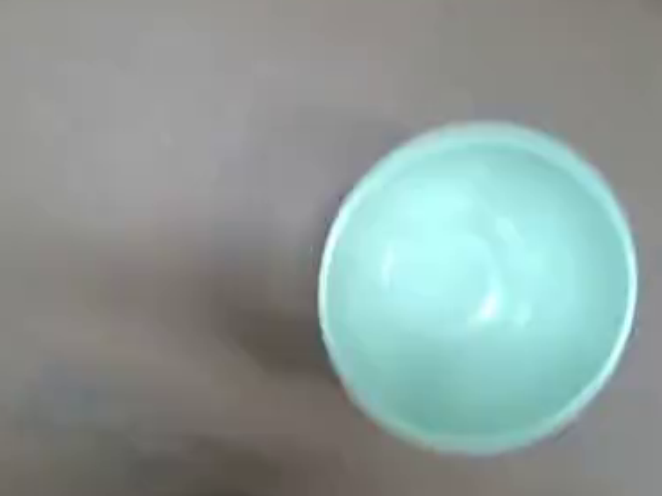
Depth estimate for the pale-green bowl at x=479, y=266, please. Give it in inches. 11.8in.
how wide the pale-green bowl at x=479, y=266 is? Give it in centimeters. 12.2cm.
